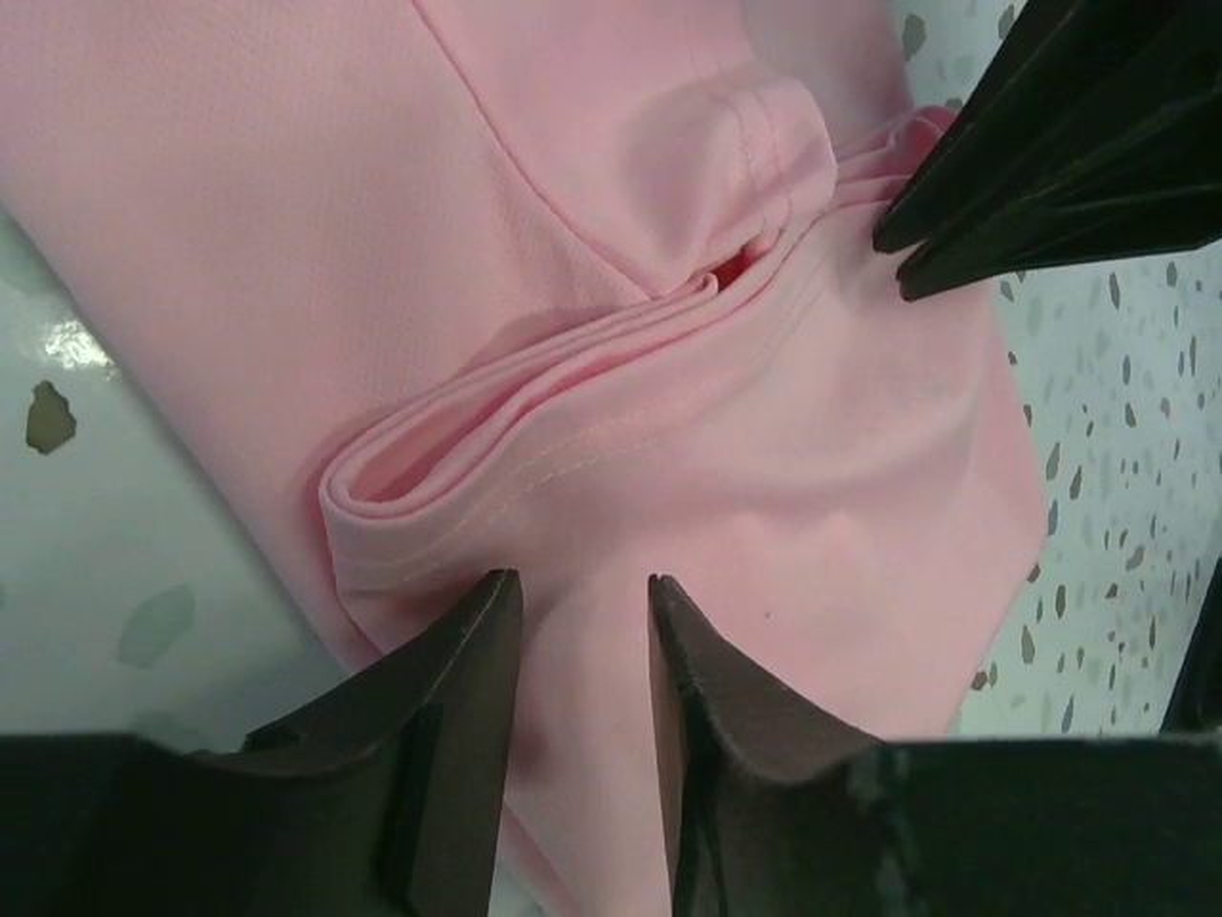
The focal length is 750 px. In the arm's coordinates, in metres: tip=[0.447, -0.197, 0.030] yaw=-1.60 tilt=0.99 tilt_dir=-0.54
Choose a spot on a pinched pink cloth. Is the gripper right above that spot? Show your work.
Pinched pink cloth: at (482, 285)
Spot straight below the gripper: (549, 578)
Error right in the picture ≈ -0.016 m
Error up in the picture ≈ 0.061 m
Picture right, in the arm's axes = (cos(yaw), sin(yaw)) = (cos(-1.60), sin(-1.60)) = (-0.029, -1.000)
Picture up, in the arm's axes = (-sin(yaw), cos(yaw)) = (1.000, -0.029)
Move = error right × picture right + error up × picture up = -0.016 × (-0.029, -1.000) + 0.061 × (1.000, -0.029) = (0.061, 0.014) m
Target = tip + move = (0.447, -0.197) + (0.061, 0.014) = (0.508, -0.183) m
Length of the move = √(0.061² + 0.014²) = 0.063 m
Lined up (within 0.02 m)? 0.063 ≥ 0.02, so no
